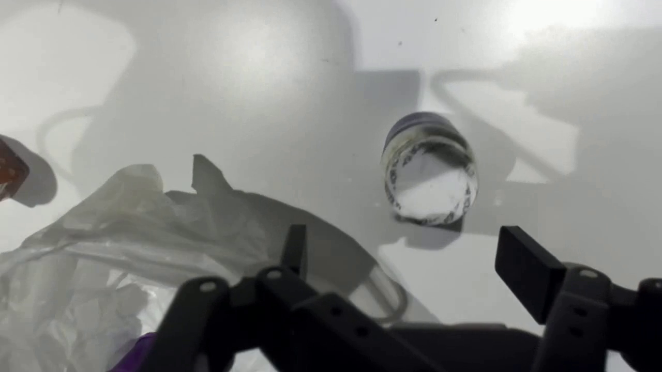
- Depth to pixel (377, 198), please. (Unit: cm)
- About 26.5 centimetres
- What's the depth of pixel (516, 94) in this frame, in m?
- About 0.229 metres
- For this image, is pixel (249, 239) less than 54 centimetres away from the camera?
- Yes
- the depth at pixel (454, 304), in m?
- About 0.282 metres
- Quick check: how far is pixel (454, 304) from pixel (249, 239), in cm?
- About 16.1 centimetres
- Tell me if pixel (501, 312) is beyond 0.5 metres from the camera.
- No
